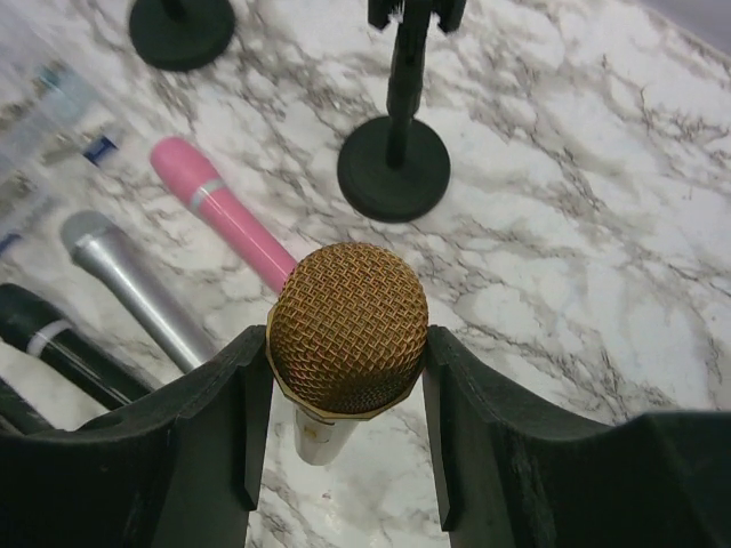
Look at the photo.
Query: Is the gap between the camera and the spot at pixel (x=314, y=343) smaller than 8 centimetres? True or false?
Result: False
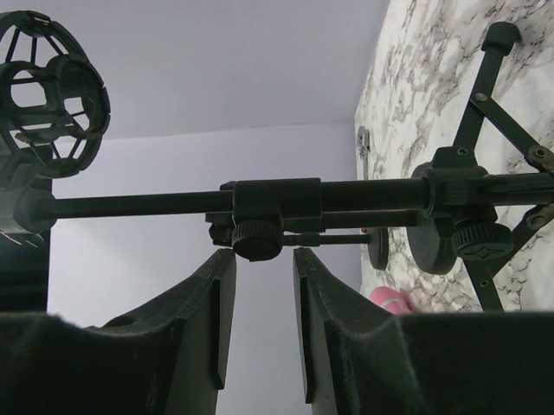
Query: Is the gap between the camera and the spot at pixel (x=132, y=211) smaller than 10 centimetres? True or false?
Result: False
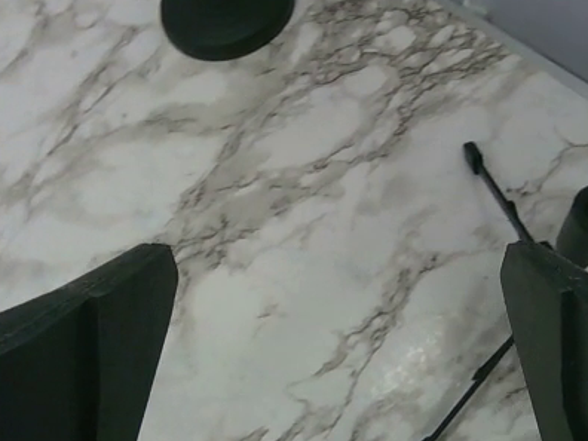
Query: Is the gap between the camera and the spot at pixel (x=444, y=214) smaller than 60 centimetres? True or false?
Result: True
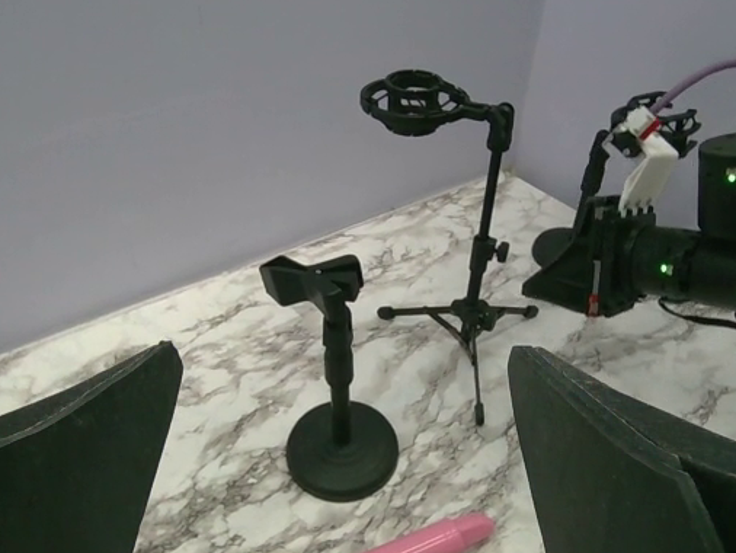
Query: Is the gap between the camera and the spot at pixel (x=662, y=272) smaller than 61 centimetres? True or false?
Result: True
